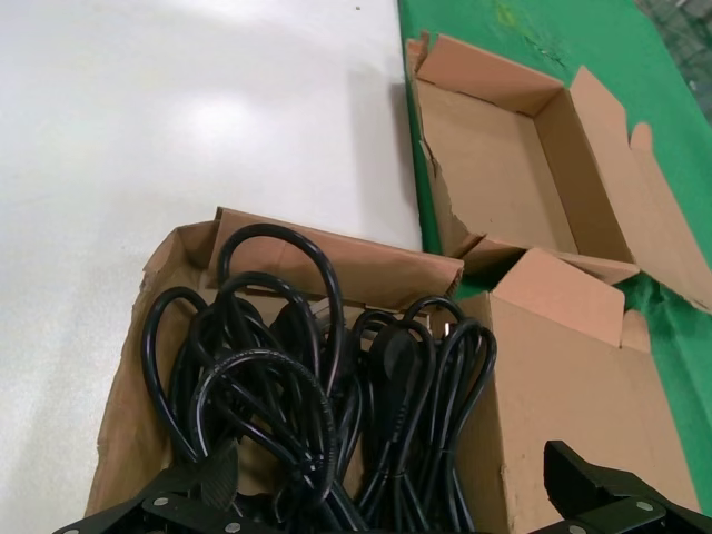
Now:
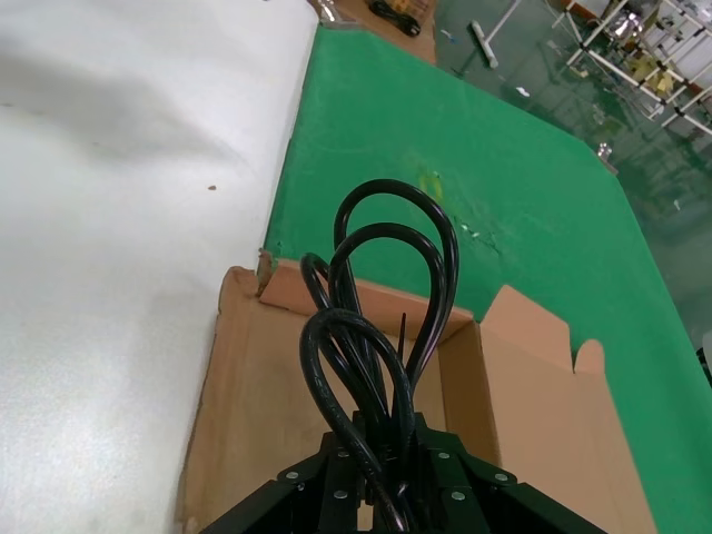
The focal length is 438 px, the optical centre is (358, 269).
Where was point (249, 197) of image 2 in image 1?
[383, 16]
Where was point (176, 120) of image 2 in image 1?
out of view
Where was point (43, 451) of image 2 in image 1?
[324, 149]
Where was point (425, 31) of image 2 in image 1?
out of view
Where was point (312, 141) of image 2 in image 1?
out of view
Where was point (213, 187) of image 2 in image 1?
[357, 8]
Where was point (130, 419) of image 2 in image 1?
[362, 139]
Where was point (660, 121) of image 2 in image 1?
out of view
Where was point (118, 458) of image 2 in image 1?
[364, 158]
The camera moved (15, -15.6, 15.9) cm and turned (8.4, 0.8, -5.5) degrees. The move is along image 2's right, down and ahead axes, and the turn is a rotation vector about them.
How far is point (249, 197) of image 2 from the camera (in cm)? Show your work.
Match in image 1: (383, 16)
Lens distortion: small
Without the rotation = (383, 16) rotated by (-8.4, -0.8, 5.5) degrees = (395, 99)
Disparity in x = 395 - 249 = 146 px
Pixels from centre = 395 - 358 = 37 px
Depth = (focal length * move right - pixels from centre * move ahead) / disparity = (438 * 15 - 37 * 15.9) / 146 = (6570 - 588.3) / 146 = 5981.7 / 146 = 41.0 cm
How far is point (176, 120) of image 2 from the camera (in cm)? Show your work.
Match in image 1: out of view, so can't triangulate
Estimated depth ~ 41.6 cm
